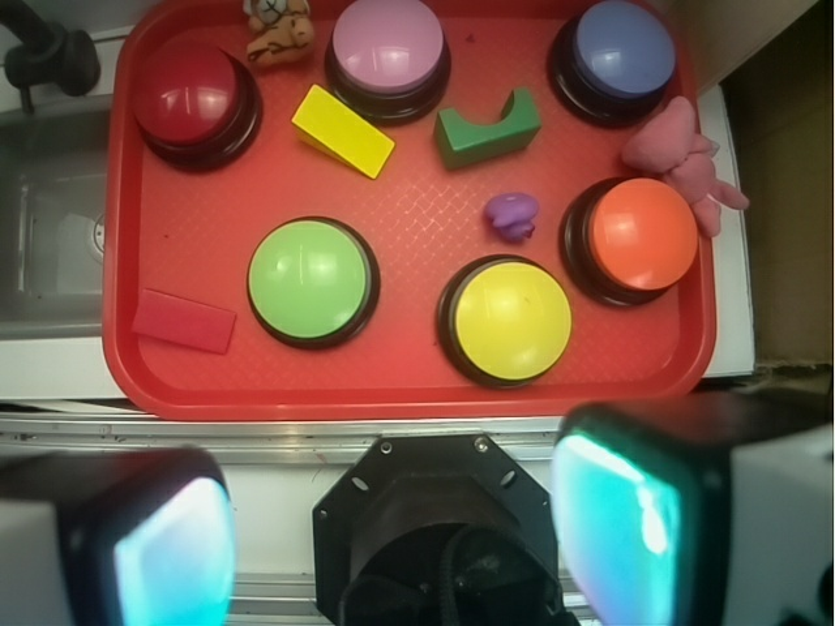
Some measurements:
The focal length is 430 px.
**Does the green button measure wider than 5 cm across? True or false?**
true

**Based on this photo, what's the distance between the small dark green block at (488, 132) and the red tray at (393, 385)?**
approx. 17.2 cm

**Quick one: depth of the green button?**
approx. 25.5 cm

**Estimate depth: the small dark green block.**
approx. 26.4 cm

